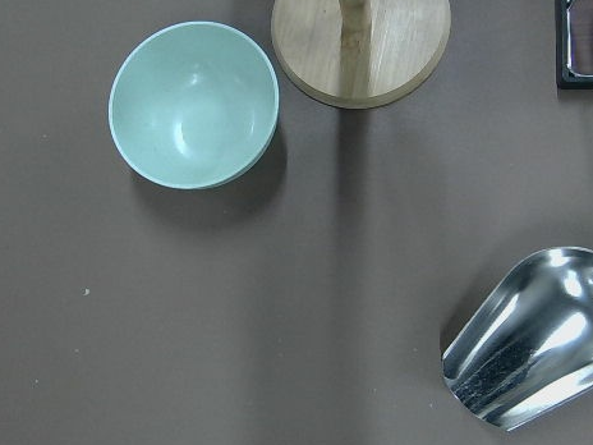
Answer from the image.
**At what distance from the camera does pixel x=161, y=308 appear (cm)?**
around 49 cm

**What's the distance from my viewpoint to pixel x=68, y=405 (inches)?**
around 19 in

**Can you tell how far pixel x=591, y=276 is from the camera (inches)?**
around 16 in

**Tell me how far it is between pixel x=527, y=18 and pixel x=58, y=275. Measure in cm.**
around 45 cm

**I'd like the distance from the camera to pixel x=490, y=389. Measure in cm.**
around 43 cm

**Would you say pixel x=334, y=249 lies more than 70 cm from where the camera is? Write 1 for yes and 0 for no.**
0

